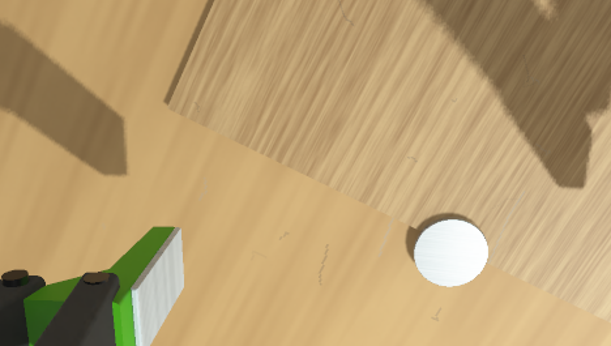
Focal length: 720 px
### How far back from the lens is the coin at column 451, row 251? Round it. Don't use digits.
Eight inches

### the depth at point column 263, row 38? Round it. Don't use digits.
Seven inches

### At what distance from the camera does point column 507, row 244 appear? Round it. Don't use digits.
Eight inches

